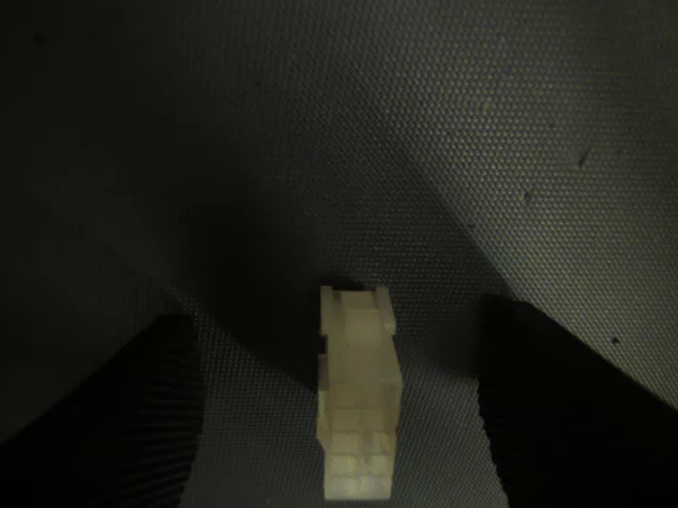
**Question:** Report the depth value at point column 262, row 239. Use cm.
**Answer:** Measured from the camera, point column 262, row 239 is 11.5 cm away.

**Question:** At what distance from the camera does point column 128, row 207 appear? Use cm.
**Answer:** From the lens, point column 128, row 207 is about 11.1 cm away.

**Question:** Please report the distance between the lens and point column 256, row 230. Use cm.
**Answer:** Point column 256, row 230 sits 11.4 cm from the camera.

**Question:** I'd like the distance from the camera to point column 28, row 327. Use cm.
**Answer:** The camera is separated from point column 28, row 327 by 11.9 cm.

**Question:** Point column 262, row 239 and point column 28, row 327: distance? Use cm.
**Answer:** The direct distance between point column 262, row 239 and point column 28, row 327 works out to 4.3 cm.

